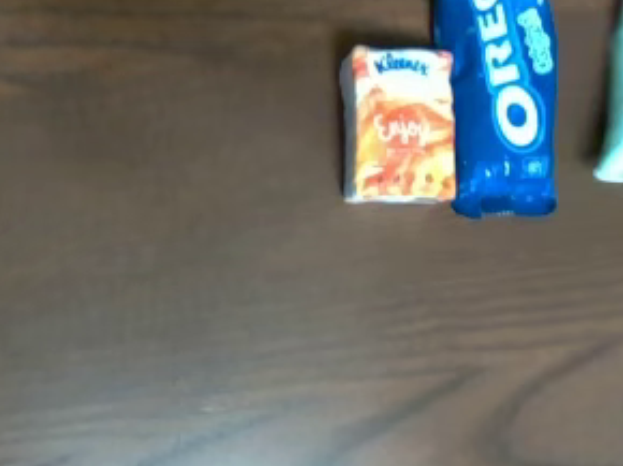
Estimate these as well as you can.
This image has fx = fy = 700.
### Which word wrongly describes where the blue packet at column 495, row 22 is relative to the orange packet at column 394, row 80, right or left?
Left

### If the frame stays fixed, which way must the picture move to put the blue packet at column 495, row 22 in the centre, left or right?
Left

